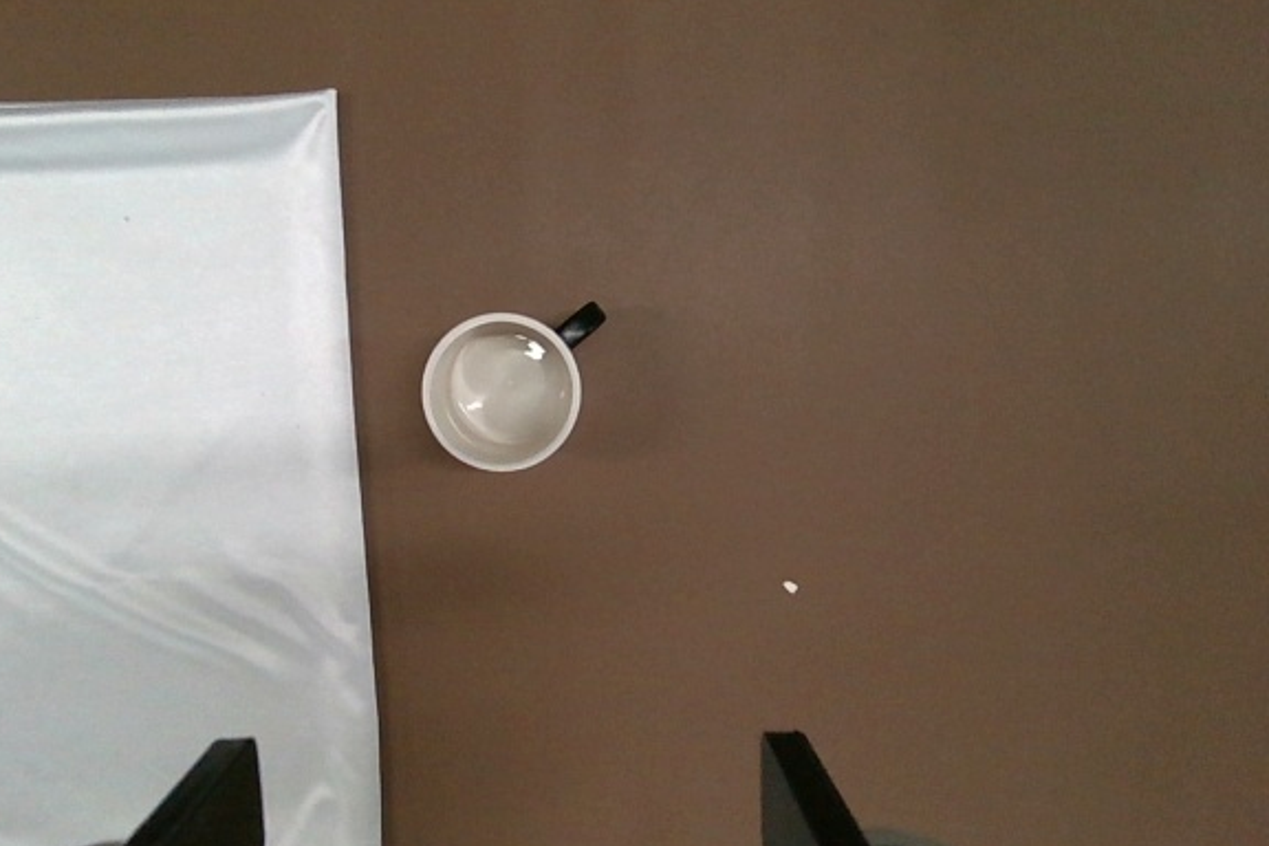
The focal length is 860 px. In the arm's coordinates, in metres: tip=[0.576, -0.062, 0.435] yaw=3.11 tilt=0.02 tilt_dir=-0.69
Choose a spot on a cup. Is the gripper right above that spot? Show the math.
Cup: at (503, 388)
Going straight down, the gripper lands at: (558, 459)
Error right in the image ~ -0.038 m
Error up in the image ~ 0.050 m
Image right, in the arm's axes = (cos(yaw), sin(yaw)) = (cos(3.11), sin(3.11)) = (-1.000, 0.032)
Image up, in the arm's axes = (-sin(yaw), cos(yaw)) = (-0.032, -1.000)
Move = error right * image right + error up * image up = -0.038 * (-1.000, 0.032) + 0.050 * (-0.032, -1.000) = (0.036, -0.051) m
New position = tip + move = (0.576, -0.062) + (0.036, -0.051) = (0.612, -0.113) m
Distance to move = sqrt(0.036**2 + (-0.051)**2) = 0.062 m
Lined up (within 0.02 m)? 0.062 >= 0.02, so no
